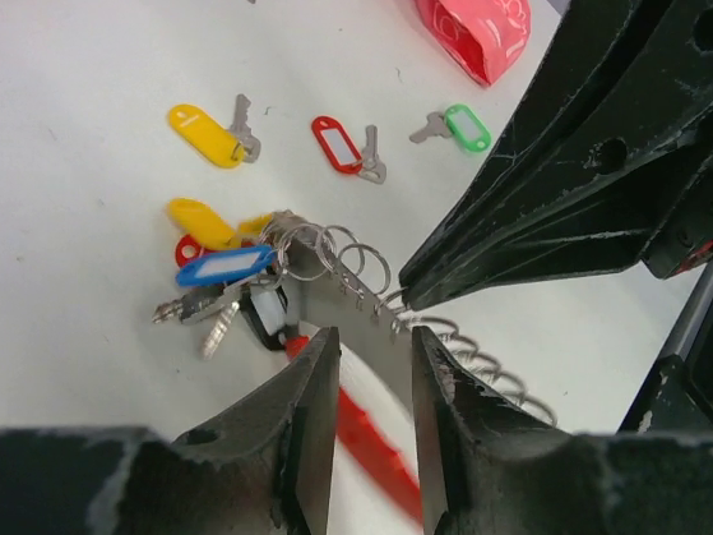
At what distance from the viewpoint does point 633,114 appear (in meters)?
0.11

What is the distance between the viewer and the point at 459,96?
1.410ft

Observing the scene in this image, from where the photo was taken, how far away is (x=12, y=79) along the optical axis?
0.830 ft

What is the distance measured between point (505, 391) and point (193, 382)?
180 mm

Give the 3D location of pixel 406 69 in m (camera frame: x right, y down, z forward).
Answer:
(0.042, -0.164, 0.412)

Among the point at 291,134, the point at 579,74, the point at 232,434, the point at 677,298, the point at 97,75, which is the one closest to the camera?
the point at 232,434

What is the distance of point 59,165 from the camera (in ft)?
0.79

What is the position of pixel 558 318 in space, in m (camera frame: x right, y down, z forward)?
(0.145, 0.037, 0.350)

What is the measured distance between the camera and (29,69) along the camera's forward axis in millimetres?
260

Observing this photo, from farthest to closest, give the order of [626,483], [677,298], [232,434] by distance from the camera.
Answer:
[677,298] > [232,434] > [626,483]

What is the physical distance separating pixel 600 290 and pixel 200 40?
1.128 ft

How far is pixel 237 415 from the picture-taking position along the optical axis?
0.278 feet

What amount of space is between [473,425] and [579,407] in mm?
282

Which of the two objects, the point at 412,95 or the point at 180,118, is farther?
the point at 412,95

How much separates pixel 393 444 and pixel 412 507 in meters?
0.03

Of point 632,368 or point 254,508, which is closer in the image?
point 254,508

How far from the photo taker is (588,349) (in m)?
0.35

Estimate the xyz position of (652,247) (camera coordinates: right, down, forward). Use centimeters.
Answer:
(9.4, -0.7, 15.3)

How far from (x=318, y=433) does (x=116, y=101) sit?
0.816ft

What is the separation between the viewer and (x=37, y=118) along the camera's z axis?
249 millimetres

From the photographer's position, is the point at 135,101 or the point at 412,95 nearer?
the point at 135,101

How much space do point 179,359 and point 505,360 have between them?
19.3cm

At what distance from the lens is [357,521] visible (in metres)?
0.22
